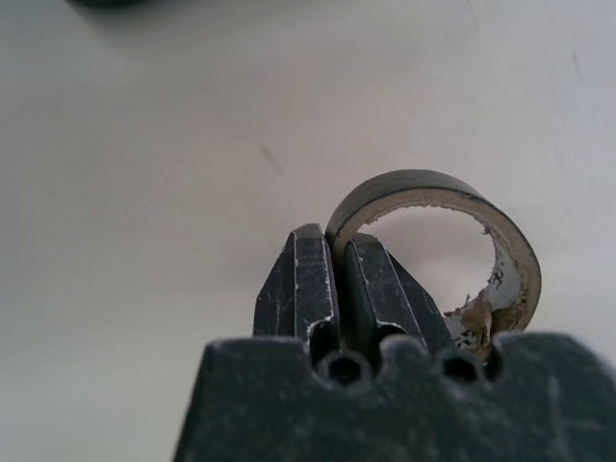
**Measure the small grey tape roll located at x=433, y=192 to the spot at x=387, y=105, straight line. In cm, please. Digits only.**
5.7

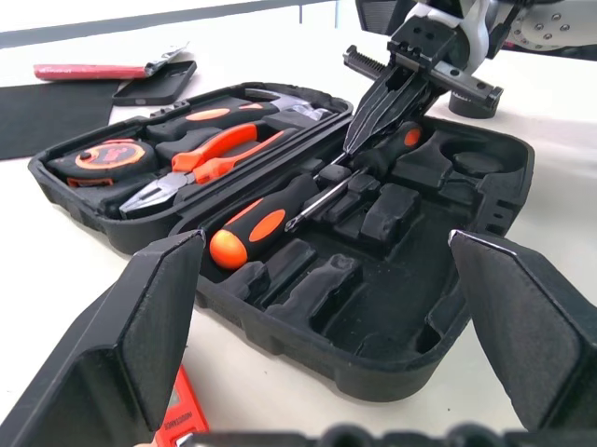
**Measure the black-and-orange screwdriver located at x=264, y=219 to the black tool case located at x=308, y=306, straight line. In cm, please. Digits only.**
6.6

